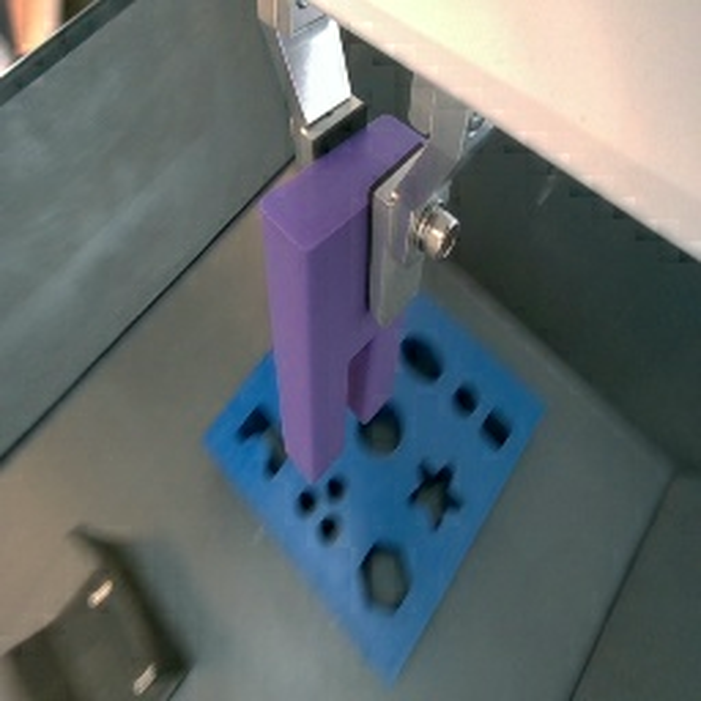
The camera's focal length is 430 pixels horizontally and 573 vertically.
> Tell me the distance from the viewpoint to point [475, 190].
about 0.442 m
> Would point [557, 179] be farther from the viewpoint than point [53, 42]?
no
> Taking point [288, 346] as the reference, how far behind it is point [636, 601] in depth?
about 0.220 m
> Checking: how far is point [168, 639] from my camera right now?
about 0.375 m
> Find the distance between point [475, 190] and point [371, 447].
about 0.227 m
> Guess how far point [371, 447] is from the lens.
about 0.434 m
